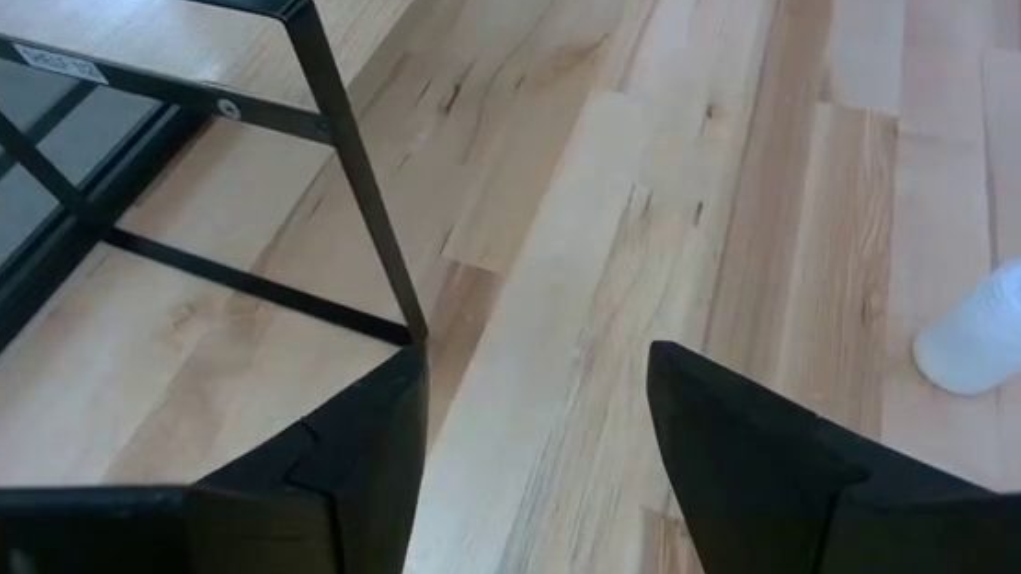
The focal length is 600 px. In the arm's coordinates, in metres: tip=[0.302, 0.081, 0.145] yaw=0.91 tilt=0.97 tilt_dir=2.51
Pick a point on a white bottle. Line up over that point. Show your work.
White bottle: pixel (1001, 333)
Spot straight below the gripper: (531, 544)
Error right in the picture ≈ 0.179 m
Error up in the picture ≈ 0.060 m
Picture right, in the arm's axes = (cos(yaw), sin(yaw)) = (cos(0.91), sin(0.91)) = (0.614, 0.790)
Picture up, in the arm's axes = (-sin(yaw), cos(yaw)) = (-0.790, 0.614)
Move = error right × picture right + error up × picture up = 0.179 × (0.614, 0.790) + 0.060 × (-0.790, 0.614) = (0.063, 0.178) m
New position = tip + move = (0.302, 0.081) + (0.063, 0.178) = (0.365, 0.259) m
Length of the move = √(0.063² + 0.178²) = 0.189 m
Lined up before moving (within 0.02 m)? 0.189 ≥ 0.02, so no
